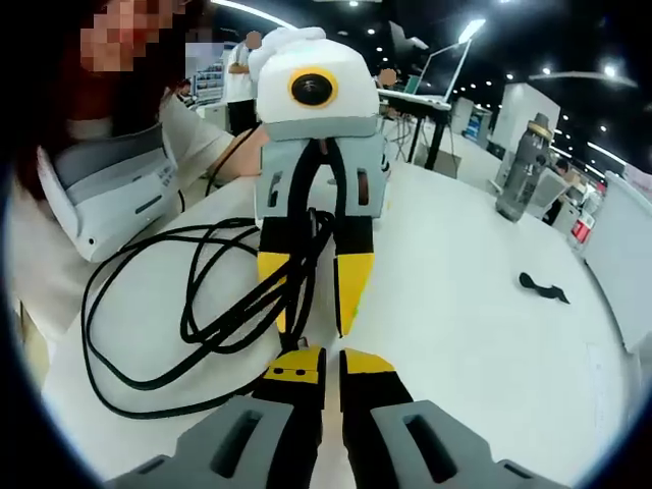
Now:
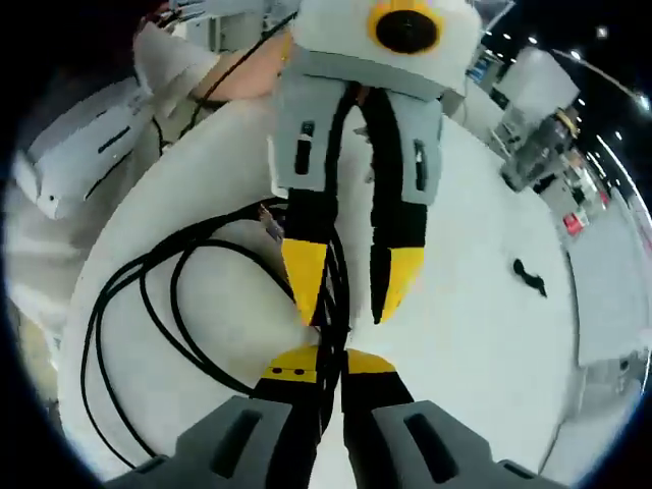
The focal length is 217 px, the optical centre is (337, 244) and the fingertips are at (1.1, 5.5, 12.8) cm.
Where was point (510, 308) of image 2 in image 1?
[528, 318]
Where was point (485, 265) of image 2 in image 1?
[487, 284]
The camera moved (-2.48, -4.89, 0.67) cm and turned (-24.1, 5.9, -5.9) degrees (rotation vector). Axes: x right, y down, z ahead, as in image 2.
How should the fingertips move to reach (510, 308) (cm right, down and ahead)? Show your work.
In image 1: (528, 318)
Lens distortion: too large to triangulate
Depth by eye ≈ 18.6 cm
Right of the camera ≈ 20.5 cm
Down from the camera ≈ 7.5 cm
Offset = (right, down, depth) - fingertips = (20.5, 7.5, 18.6) - (1.1, 5.5, 12.8) = (19.4, 2.0, 5.8) cm
Is that point where the fingertips would close? no
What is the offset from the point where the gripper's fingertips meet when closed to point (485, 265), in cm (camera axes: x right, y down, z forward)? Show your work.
In image 1: (487, 284)
Lens distortion: too large to triangulate
Depth by eye ≈ 19.9 cm
Right of the camera ≈ 16.5 cm
Down from the camera ≈ 2.3 cm
Offset = (right, down, depth) - fingertips = (16.5, 2.3, 19.9) - (1.1, 5.5, 12.8) = (15.4, -3.2, 7.1) cm
Is that point where the fingertips would close? no
